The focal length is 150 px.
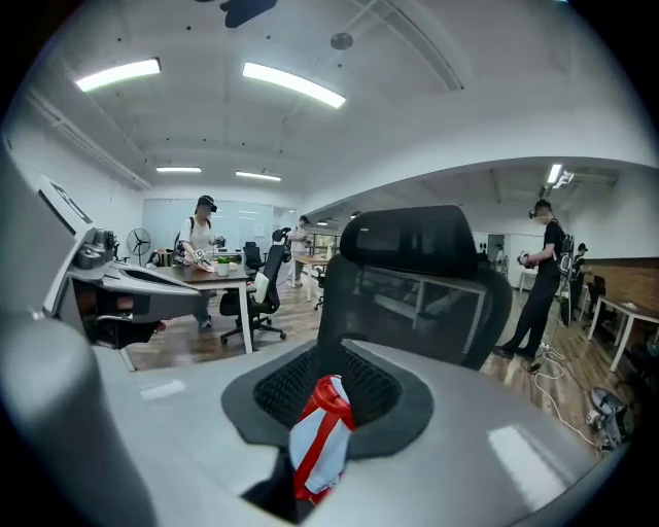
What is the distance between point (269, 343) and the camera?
4.844ft

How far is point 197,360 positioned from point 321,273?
1938mm

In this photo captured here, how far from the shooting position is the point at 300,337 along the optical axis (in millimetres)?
1647

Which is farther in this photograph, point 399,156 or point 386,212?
point 399,156

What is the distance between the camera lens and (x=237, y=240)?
4.502 m

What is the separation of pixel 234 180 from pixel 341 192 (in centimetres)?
352.1

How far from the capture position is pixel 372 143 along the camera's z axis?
2.566 meters

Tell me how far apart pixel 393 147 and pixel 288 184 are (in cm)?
397.5

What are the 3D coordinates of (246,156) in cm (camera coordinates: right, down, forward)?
(-240.0, -308.9, 368.4)

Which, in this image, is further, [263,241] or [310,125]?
[263,241]

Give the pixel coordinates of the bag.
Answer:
(317,442)

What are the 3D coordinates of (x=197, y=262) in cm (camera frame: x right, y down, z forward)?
(-120.5, -0.3, 116.9)

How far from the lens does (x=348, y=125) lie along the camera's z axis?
104.50 inches

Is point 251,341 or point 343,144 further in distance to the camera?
point 343,144

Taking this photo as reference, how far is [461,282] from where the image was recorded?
26.8 cm

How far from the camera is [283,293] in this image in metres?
3.062

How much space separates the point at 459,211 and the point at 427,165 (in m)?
2.266

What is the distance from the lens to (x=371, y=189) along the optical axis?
2759 mm
